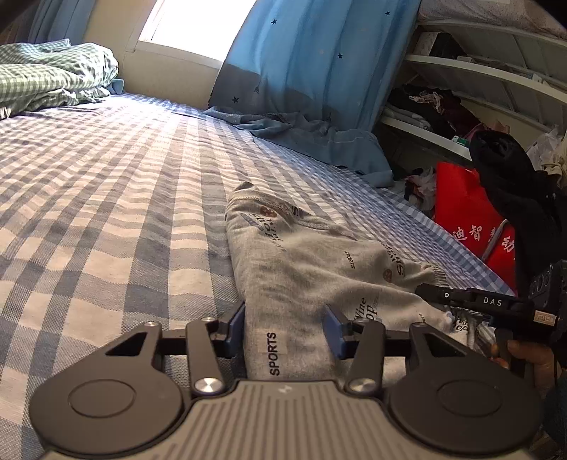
Seen from the camera, of the red bag @ [467, 212] and the blue star curtain @ [312, 71] the further one is the blue star curtain.
Seen from the camera, of the blue checked bed sheet @ [106, 212] and the point at [441, 85] the further one is the point at [441, 85].
Seen from the camera, of the point at [326, 93] and the point at [446, 132] the further one is the point at [326, 93].
Seen from the camera, of the point at [179, 188] and the point at [420, 213] the further one is the point at [420, 213].
Seen from the camera, of the point at [153, 293] and the point at [304, 282] the further one is the point at [304, 282].
The Euclidean distance from the blue checked bed sheet @ [106, 212] to the red bag @ [467, 212] measures 85.8 cm.
